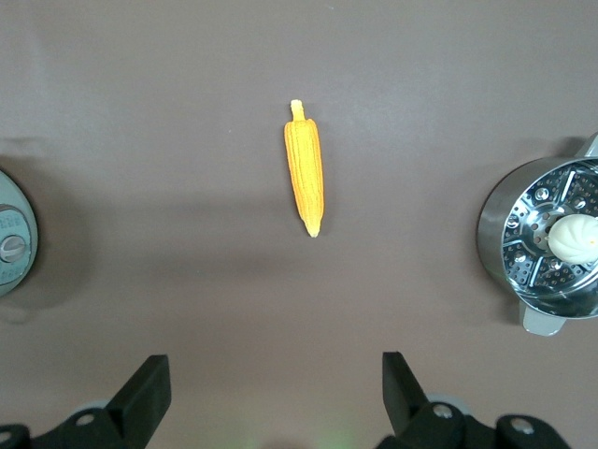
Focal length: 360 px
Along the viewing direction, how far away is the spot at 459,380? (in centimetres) about 64.0 centimetres
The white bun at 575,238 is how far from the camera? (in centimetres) about 53.7 centimetres
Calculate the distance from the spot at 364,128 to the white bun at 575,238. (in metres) about 0.356 metres
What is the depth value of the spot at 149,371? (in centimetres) about 13.3 centimetres
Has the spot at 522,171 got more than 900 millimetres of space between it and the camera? no
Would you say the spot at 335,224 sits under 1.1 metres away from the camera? yes
